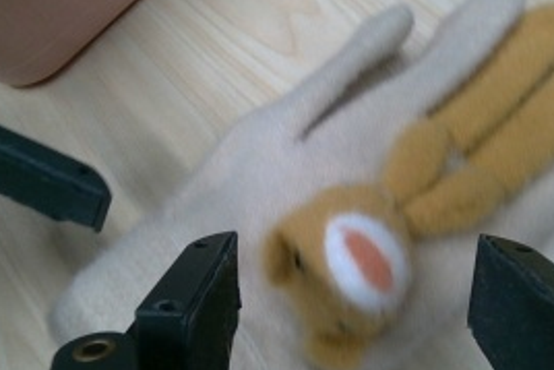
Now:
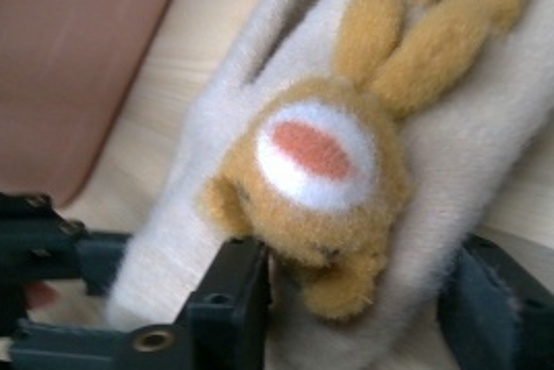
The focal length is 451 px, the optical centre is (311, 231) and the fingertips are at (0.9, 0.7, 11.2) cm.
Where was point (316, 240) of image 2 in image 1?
[345, 322]
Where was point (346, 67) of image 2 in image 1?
[393, 186]
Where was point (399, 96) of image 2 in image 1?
[422, 226]
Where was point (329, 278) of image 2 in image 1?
[333, 343]
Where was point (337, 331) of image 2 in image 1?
out of view
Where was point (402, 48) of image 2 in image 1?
[436, 191]
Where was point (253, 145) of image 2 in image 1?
[322, 232]
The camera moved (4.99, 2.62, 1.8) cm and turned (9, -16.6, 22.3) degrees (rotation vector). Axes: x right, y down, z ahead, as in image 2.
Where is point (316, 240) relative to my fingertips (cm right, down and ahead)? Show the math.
In image 1: (345, 322)
Lens distortion: small
Without the rotation = (345, 322) rotated by (-9, 16.6, -22.3) degrees = (537, 358)
Shift in x = 537 − 316 = 221 px
Pixels from centre = 537 − 311 = 226 px
Depth = (focal length × move right − pixels from centre × move ahead) / shift = (451 × 4.99 − 226 × 1.8) / 221 = (2250.49 − 406.8) / 221 = 1843.69 / 221 = 8.3 cm
Right of the camera = (x − centre x) × depth / focal length = (316 − 311) × 8.3 / 451 = 0.1 cm
Down from the camera = (y − centre y) × depth / focal length = (240 − 231) × 8.3 / 451 = 0.2 cm
From the fingertips = (right, down, depth) − fingertips = (0.1, 0.2, 8.3) − (0.9, 0.7, 11.2) = (-0.8, -0.5, -2.9) cm
Would the fingertips close on that exact spot? maybe
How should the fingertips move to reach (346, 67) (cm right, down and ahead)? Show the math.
In image 1: (393, 186)
Lens distortion: small
Without the rotation = (393, 186) rotated by (-9, 16.6, -22.3) degrees = (523, 198)
Shift in x = 523 − 346 = 177 px
Pixels from centre = 523 − 311 = 212 px
Depth = (focal length × move right − pixels from centre × move ahead) / shift = (451 × 4.99 − 212 × 1.8) / 177 = (2250.49 − 381.6) / 177 = 1868.89 / 177 = 10.6 cm
Right of the camera = (x − centre x) × depth / focal length = (346 − 311) × 10.6 / 451 = 0.8 cm
Down from the camera = (y − centre y) × depth / focal length = (67 − 231) × 10.6 / 451 = -3.9 cm
From the fingertips = (right, down, depth) − fingertips = (0.8, -3.9, 10.6) − (0.9, 0.7, 11.2) = (-0.1, -4.6, -0.6) cm
Would the fingertips close on that exact spot? no
